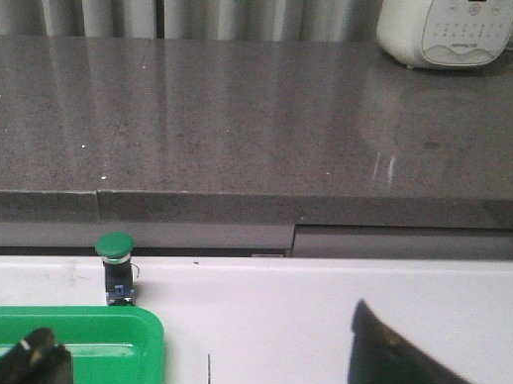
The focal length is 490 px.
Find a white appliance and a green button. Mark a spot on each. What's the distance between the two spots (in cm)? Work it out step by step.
White appliance: pixel (425, 34), depth ≈ 83.1 cm
Green button: pixel (115, 244), depth ≈ 49.1 cm
Gap in the image plane ≈ 58.0 cm
Depth gap = 83.1 - 49.1 = 34.0 cm
Straight-line distance = √(gap in the image plane² + depth gap²) = √(58.0² + 34.0²) = 67.2 cm
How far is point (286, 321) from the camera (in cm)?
50.8
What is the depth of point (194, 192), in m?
0.54
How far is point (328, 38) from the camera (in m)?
1.12
